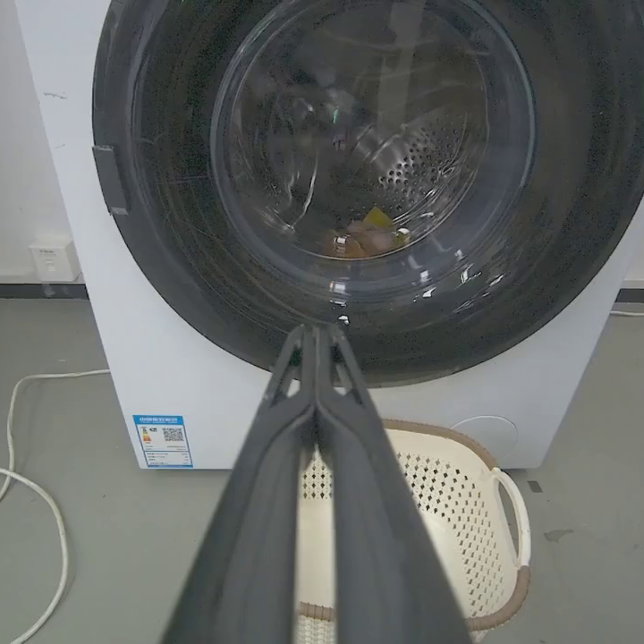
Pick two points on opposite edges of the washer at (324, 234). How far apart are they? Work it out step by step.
Real size ≈ 60.0 cm
Opposite edges: (73, 234), (639, 234)
Apparent size = 639 − 73 = 566 px
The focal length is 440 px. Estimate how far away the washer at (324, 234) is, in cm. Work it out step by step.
Depth = focal length × real size / apparent size = 440 × 60.0 / 566 = 46.6 cm
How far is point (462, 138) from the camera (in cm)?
43.4
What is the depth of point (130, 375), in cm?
55.7
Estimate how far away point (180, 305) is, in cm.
46.4
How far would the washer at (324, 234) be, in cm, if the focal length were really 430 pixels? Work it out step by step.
Depth = focal length × real size / apparent size = 430 × 60.0 / 566 = 45.6 cm
